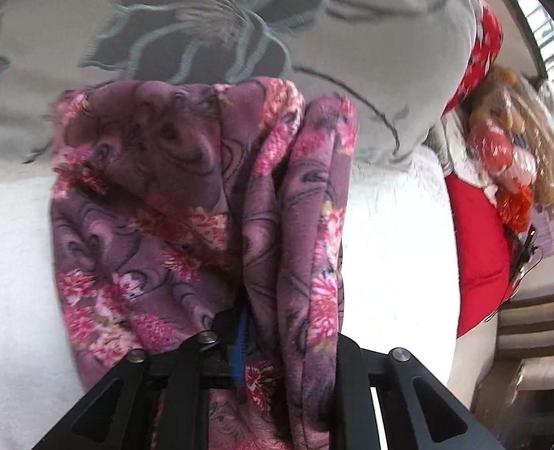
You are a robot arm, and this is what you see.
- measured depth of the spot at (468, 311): 322 mm.
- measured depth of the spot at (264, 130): 97 mm.
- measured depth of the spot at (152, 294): 128 mm.
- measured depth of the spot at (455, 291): 307 mm.
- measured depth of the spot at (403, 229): 292 mm.
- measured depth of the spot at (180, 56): 122 mm.
